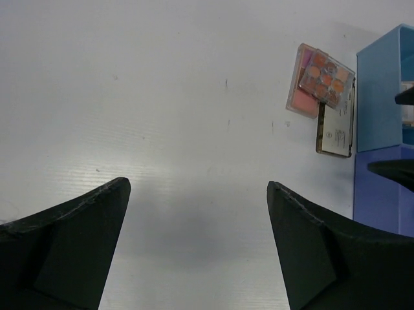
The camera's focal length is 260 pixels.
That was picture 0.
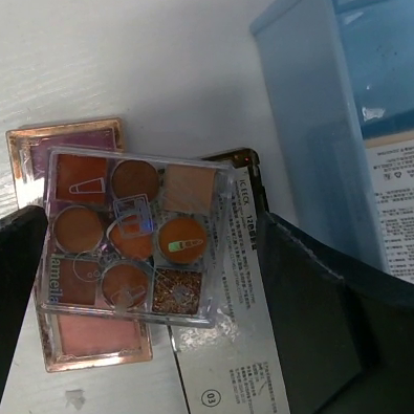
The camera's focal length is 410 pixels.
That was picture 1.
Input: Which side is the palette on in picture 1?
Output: left
